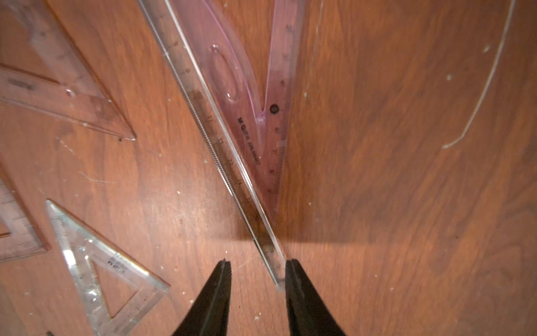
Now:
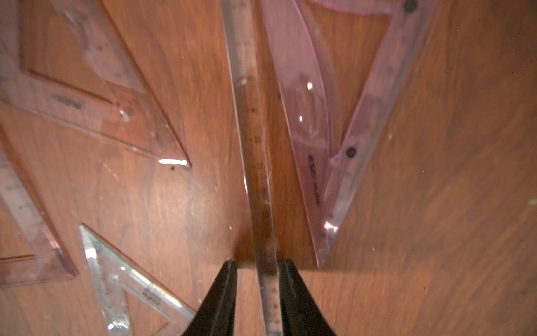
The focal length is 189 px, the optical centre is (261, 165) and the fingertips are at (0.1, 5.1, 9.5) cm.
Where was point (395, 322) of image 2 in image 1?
[343, 275]
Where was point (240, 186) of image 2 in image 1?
[181, 152]
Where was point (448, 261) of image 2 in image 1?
[380, 211]
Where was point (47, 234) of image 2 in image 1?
[19, 211]
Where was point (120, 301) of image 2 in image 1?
[90, 272]
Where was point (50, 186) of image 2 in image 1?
[16, 166]
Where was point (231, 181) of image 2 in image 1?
[172, 147]
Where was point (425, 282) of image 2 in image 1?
[363, 233]
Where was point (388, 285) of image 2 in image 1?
[330, 238]
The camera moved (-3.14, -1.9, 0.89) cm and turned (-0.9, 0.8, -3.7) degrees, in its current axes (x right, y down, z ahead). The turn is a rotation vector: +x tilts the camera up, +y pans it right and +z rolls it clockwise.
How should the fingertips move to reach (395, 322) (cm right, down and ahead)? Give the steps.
Same point in image 1: (343, 275)
Lens distortion: small
Without the rotation = (343, 275) rotated by (0.9, -0.8, 3.7) degrees = (332, 275)
Parallax in x = 332 - 395 = -63 px
Pixels from centre = 332 - 261 = 71 px
Depth = (focal length * move right - pixels from centre * move ahead) / parallax = (189 * (-3.14) - 71 * 0.89) / (-63) = (-593.46 - 63.19) / (-63) = -656.65 / (-63) = 10.4 cm
Right of the camera ≈ 7.4 cm
Down from the camera ≈ 8.1 cm
From the fingertips = (right, down, depth) - fingertips = (7.4, 8.1, 10.4) - (0.1, 5.1, 9.5) = (7.3, 3.0, 0.9) cm
Between the fingers? no
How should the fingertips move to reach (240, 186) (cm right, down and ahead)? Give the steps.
Same point in image 1: (181, 152)
Lens distortion: small
Without the rotation = (181, 152) rotated by (0.9, -0.8, 3.7) degrees = (179, 144)
Parallax in x = 179 - 240 = -61 px
Pixels from centre = 179 - 261 = -82 px
Depth = (focal length * move right - pixels from centre * move ahead) / parallax = (189 * (-3.14) - (-82) * 0.89) / (-61) = (-593.46 - (-72.98)) / (-61) = -520.48 / (-61) = 8.5 cm
Right of the camera = (x - centre x) * depth / focal length = (240 - 261) * 8.5 / 189 = -0.9 cm
Down from the camera = (y - centre y) * depth / focal length = (186 - 165) * 8.5 / 189 = 0.9 cm
From the fingertips = (right, down, depth) - fingertips = (-0.9, 0.9, 8.5) - (0.1, 5.1, 9.5) = (-1.0, -4.2, -1.0) cm
Between the fingers? no
